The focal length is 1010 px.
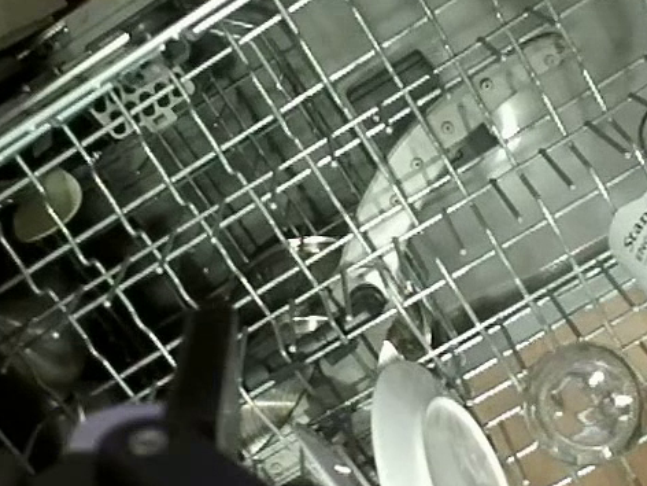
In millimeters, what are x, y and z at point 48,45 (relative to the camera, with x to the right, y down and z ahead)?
(-284, -203, 1041)

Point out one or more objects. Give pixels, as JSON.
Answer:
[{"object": "clear glass", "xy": [584, 405]}]

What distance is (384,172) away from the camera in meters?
0.723

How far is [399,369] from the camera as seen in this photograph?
694mm

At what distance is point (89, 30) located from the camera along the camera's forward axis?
3.373ft

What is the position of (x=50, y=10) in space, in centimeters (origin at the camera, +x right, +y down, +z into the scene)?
(-31.2, -26.5, 115.1)

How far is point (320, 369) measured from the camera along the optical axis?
78.5 centimetres

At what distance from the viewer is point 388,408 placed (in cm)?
64.6

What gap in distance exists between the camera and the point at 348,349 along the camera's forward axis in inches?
28.40

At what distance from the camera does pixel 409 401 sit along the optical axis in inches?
26.09

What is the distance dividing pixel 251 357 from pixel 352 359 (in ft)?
0.279

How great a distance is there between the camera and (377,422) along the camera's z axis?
630mm
